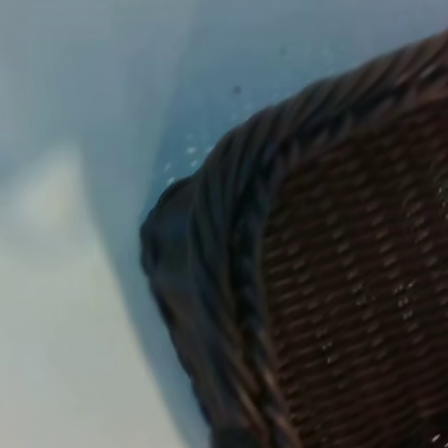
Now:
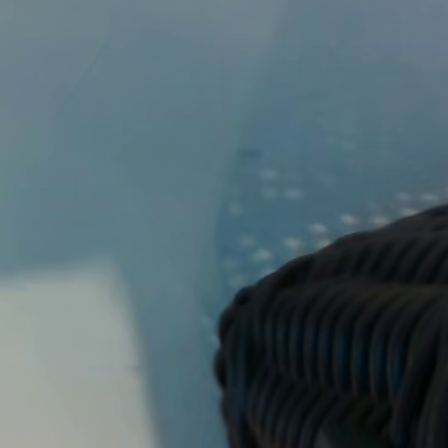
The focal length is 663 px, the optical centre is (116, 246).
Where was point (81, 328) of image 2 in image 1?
[82, 217]
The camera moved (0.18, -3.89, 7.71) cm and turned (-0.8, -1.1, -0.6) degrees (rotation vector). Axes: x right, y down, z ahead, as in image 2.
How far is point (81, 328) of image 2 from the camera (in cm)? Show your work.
In image 1: (82, 217)
Lens distortion: small
With the camera's turn undone = (82, 217) rotated by (0.8, 1.1, 0.6) degrees = (95, 207)
Shift in y = 207 - 328 = -121 px
Pixels from centre = 207 - 246 = -39 px
Depth = (focal length * move down - pixels from centre * move ahead) / shift = (663 * (-3.89) - (-39) * 7.71) / (-121) = (-2579.07 - (-300.69)) / (-121) = -2278.38 / (-121) = 18.8 cm
